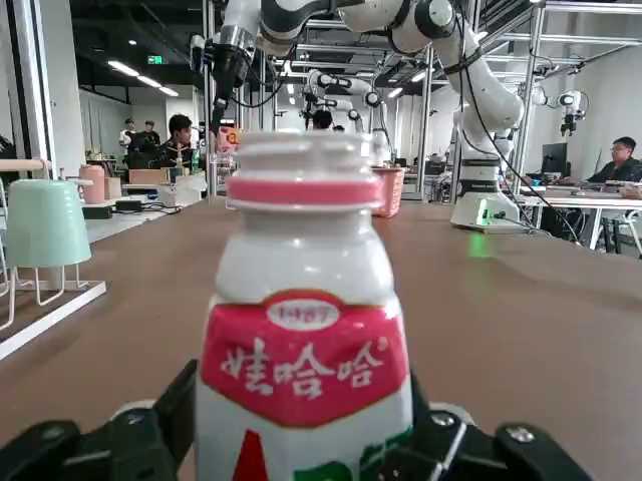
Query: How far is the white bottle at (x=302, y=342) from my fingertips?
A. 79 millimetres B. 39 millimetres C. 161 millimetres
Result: A
